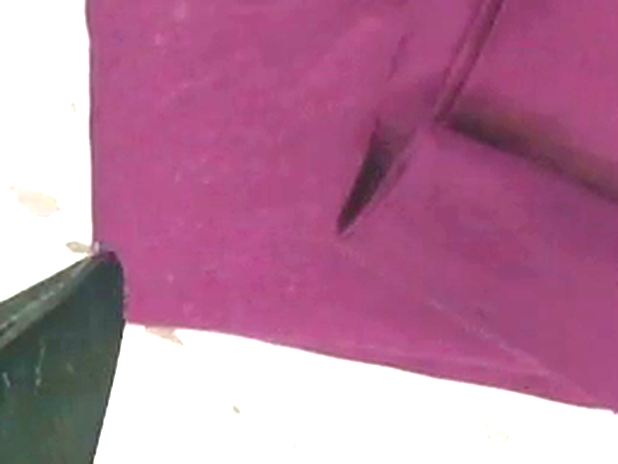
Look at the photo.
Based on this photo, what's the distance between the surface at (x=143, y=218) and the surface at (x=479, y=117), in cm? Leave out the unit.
12.0
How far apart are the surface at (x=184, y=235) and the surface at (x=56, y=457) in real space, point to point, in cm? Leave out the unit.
20.1
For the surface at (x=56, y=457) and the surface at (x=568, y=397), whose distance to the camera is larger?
surface at (x=568, y=397)
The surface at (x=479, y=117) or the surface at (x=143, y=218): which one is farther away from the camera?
surface at (x=143, y=218)
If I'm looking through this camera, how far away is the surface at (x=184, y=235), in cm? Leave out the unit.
32.6
